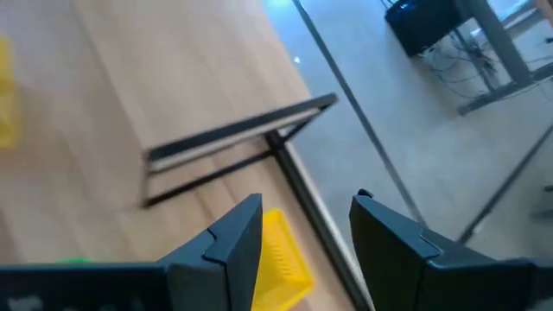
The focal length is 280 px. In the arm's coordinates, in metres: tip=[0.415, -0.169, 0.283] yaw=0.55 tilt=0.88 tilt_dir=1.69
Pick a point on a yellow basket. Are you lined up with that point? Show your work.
Yellow basket: pixel (9, 102)
Going straight down, the gripper lands at: (185, 255)
Gap right in the picture ~ -0.216 m
Gap up in the picture ~ 0.155 m
Picture right, in the arm's axes = (cos(yaw), sin(yaw)) = (cos(0.55), sin(0.55)) = (0.853, 0.523)
Picture up, in the arm's axes = (-sin(yaw), cos(yaw)) = (-0.523, 0.853)
Move = gap right * picture right + gap up * picture up = -0.216 * (0.853, 0.523) + 0.155 * (-0.523, 0.853) = (-0.265, 0.019) m
Goal = tip + move = (0.415, -0.169) + (-0.265, 0.019) = (0.150, -0.150) m
Distance to move = sqrt((-0.265)**2 + 0.019**2) = 0.266 m
Lined up (within 0.02 m)? 0.266 >= 0.02, so no
